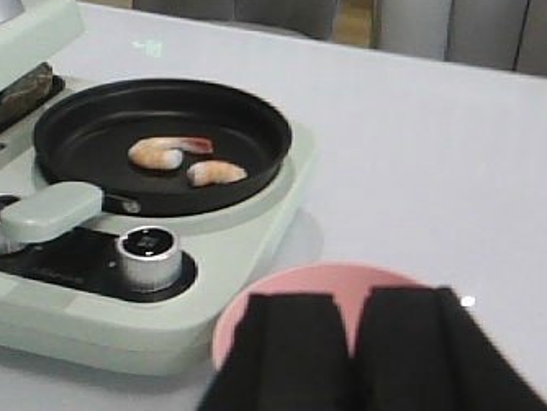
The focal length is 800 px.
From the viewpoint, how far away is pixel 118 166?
1.739ft

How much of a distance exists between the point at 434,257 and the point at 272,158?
135mm

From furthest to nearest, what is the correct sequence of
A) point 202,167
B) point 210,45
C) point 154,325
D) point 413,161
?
point 210,45 > point 413,161 > point 202,167 > point 154,325

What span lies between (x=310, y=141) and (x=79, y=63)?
0.34 metres

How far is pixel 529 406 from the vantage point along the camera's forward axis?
3.27 inches

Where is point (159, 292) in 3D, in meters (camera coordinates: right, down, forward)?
(-0.057, 0.043, 0.422)

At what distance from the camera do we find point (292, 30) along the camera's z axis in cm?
181.9

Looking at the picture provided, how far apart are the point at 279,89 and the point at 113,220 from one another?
1.177ft

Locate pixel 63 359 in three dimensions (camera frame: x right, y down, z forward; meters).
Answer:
(-0.107, 0.078, 0.432)

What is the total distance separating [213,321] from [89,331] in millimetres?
60

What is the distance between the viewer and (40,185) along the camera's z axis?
0.50 meters

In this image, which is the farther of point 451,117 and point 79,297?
point 451,117

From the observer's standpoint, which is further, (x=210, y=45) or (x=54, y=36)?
(x=210, y=45)

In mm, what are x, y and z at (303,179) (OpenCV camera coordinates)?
(20, -17, 538)

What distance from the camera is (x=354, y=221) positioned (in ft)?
1.96

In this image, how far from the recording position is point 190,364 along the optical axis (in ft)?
1.39

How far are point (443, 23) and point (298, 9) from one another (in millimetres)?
562

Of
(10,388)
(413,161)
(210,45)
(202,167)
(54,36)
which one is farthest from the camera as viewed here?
(210,45)

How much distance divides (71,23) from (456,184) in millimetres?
326

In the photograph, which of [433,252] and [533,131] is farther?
[533,131]

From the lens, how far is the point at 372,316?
105 mm

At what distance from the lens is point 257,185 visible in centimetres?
49.4

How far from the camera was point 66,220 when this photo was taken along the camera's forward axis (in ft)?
1.35
